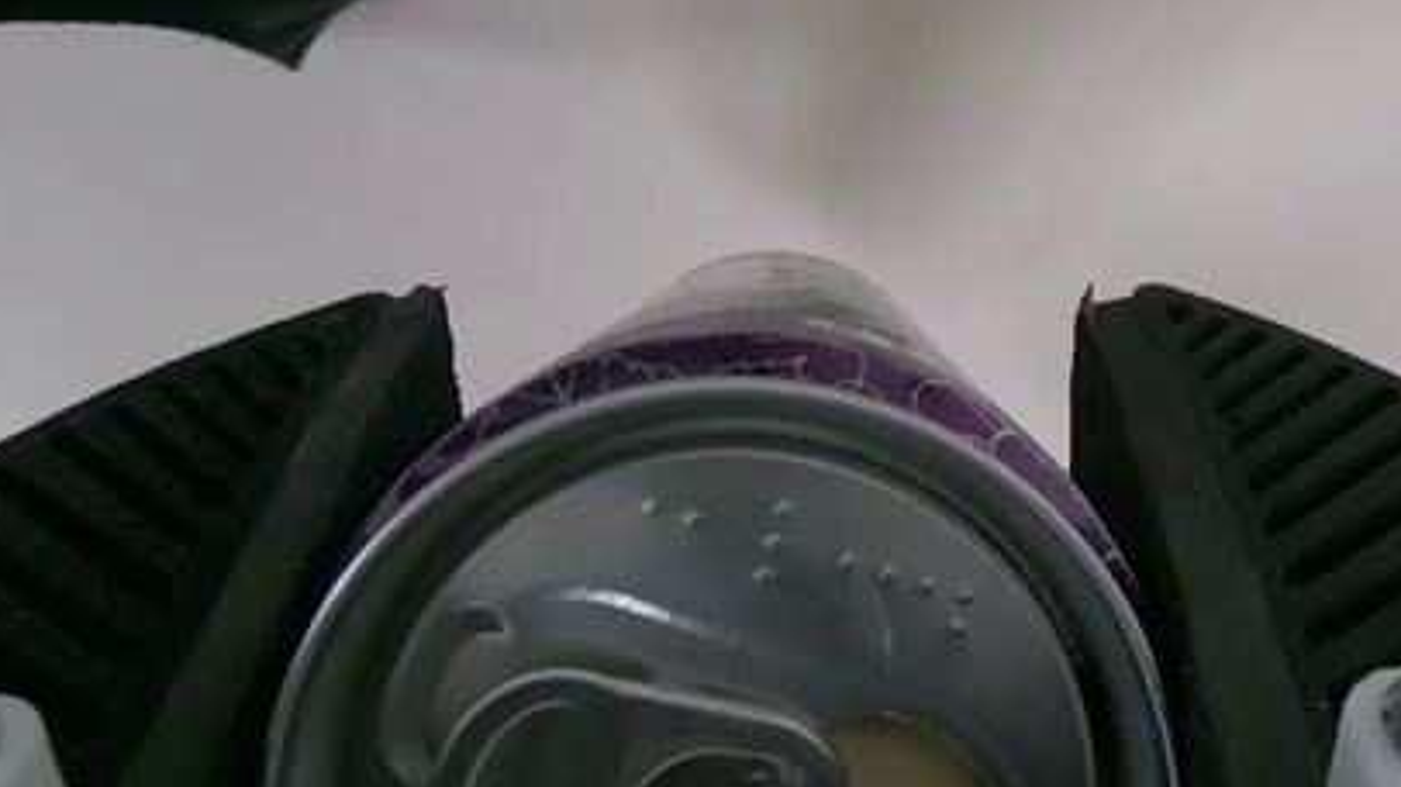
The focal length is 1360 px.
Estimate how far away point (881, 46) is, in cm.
30.3
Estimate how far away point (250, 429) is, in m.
0.10
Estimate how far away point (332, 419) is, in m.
0.10
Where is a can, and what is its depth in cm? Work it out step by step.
Pixel: (719, 726)
Edge pixels: (295, 662), (1150, 662)
Span in pixels = 1150 - 295 = 855 px
Real span ≈ 5.1 cm
Distance from the camera = focal length × real span / span in pixels = 1360 × 5.1 / 855 = 8.1 cm
